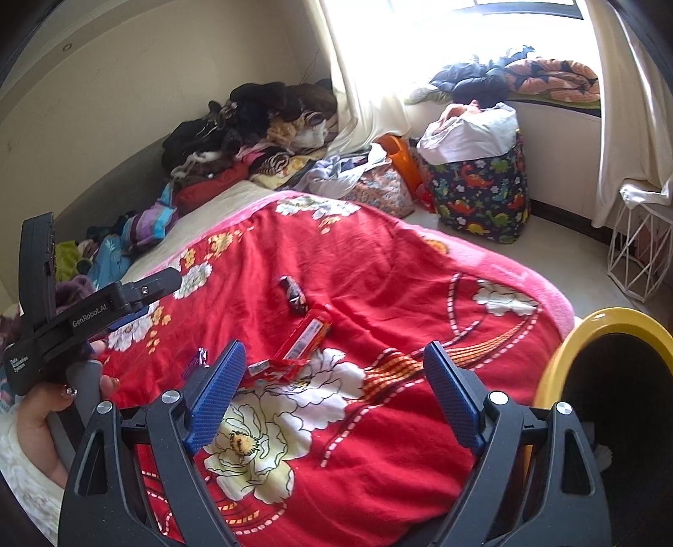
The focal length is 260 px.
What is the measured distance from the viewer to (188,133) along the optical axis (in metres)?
1.403

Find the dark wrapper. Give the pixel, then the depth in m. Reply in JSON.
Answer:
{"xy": [295, 295], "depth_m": 0.326}

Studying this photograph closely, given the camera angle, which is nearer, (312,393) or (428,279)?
(312,393)

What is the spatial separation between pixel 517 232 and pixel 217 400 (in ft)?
4.373

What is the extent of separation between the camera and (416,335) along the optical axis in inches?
10.16

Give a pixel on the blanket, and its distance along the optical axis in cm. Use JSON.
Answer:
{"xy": [421, 295], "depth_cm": 29.3}

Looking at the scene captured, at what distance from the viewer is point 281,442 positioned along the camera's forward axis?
19.3cm

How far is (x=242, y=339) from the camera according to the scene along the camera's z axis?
295mm

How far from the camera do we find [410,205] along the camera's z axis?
1502 mm

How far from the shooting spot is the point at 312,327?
26.7cm

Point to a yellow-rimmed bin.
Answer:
(597, 333)

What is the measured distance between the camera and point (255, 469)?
0.165m

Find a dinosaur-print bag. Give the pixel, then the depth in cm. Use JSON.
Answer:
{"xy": [480, 189], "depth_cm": 93.0}

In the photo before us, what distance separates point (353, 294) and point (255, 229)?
0.381 m

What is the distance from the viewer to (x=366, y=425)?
19.0 cm

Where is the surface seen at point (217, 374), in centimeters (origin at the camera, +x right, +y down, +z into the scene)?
(-4.6, 3.8, 8.7)

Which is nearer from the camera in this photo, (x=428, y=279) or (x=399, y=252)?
(x=428, y=279)

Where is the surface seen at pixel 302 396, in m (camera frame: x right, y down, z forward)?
(-0.030, 0.111, 0.221)

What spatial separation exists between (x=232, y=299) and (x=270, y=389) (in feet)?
0.559

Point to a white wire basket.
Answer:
[639,248]

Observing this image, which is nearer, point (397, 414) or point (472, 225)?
point (397, 414)

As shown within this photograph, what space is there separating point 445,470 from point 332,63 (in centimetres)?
204.5
